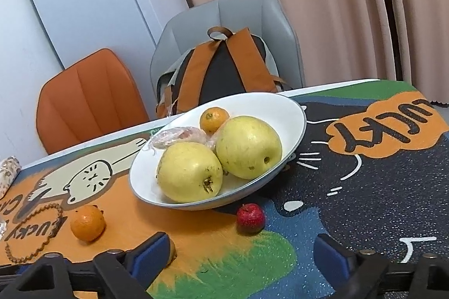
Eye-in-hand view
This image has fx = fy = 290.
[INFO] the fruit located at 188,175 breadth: 6.2 centimeters
